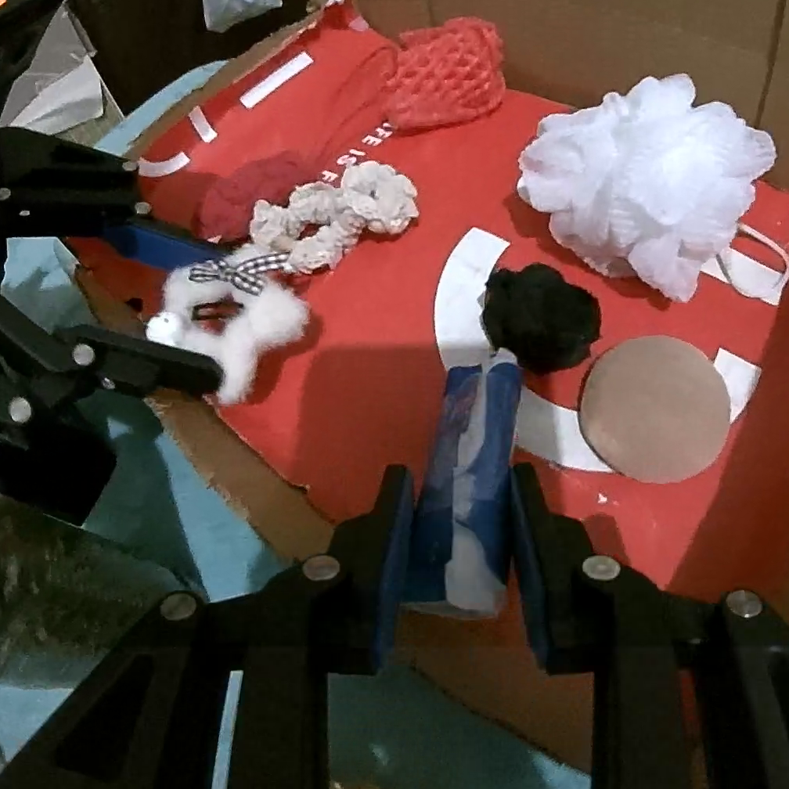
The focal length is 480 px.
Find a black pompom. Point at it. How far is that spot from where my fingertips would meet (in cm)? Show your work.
Where the fingertips would meet: pixel (461, 489), depth ≈ 12.9 cm
Black pompom: pixel (538, 318), depth ≈ 15.2 cm
Forward = object depth - fingertip depth = 15.2 - 12.9 = 2.3 cm
Right of the fingertips ≈ 2.5 cm
Down from the fingertips ≈ -4.9 cm
Total distance = √(forward² + right² + down²) = √(2.3² + 2.5² + (-4.9)²) = 6.0 cm
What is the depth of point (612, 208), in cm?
15.2
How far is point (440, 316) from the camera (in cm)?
19.0
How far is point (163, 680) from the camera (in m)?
0.046
